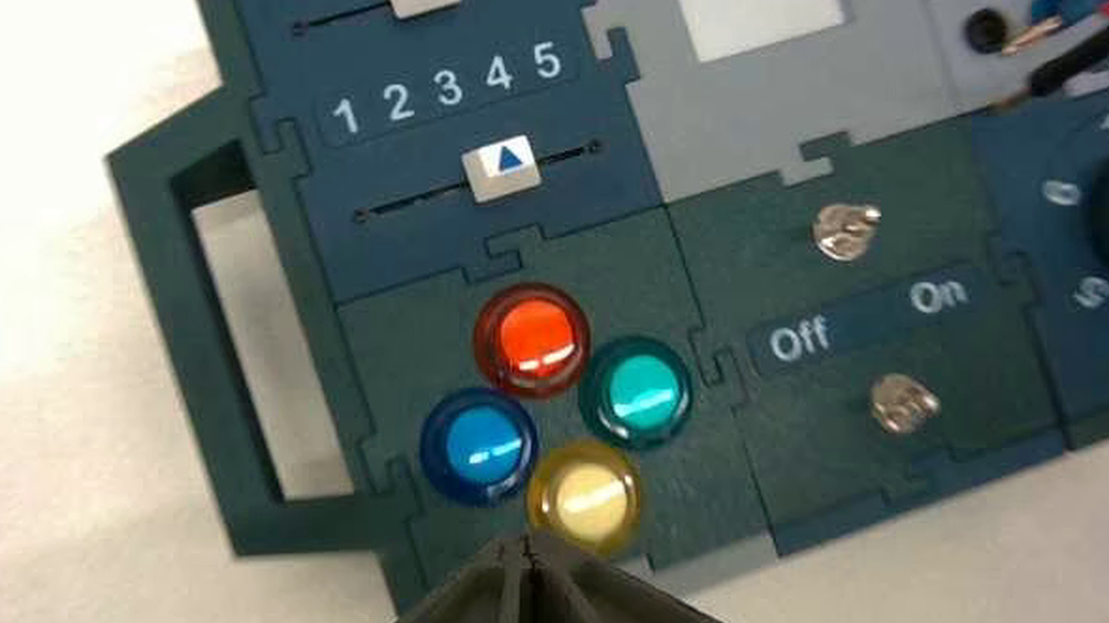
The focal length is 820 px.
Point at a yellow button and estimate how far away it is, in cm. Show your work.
Position in the image: (590, 495)
Edges: (536, 470), (639, 517)
Apparent size = sqrt((639 - 536)^2 + (517 - 470)^2) = 113 px
Physical size: about 3.1 cm
Distance = focal length * physical size / apparent size = 820 * 3.1 / 113 = 22.5 cm
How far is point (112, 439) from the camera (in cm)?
30.4
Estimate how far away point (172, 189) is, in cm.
22.9
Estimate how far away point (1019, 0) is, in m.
0.239
